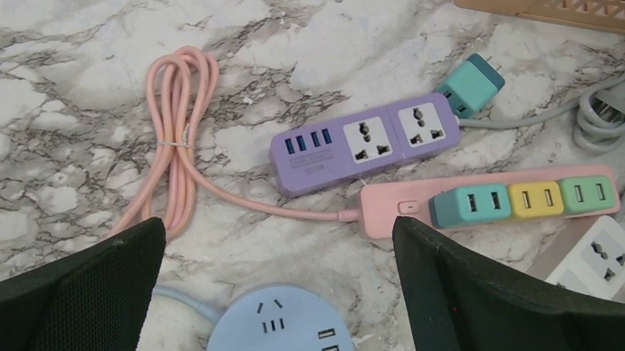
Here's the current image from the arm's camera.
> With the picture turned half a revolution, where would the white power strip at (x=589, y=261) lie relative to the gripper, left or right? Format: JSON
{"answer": "left"}
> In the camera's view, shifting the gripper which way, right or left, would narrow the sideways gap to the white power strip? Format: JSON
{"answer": "right"}
